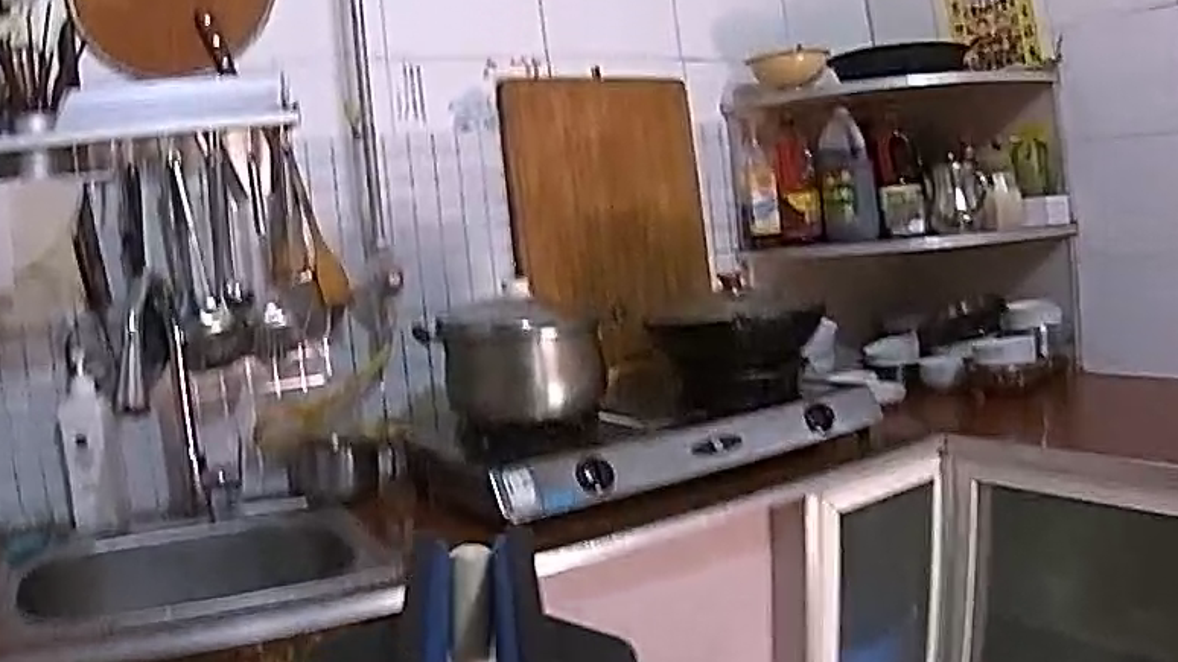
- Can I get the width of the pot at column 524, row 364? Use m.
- Approximately 0.23 m.
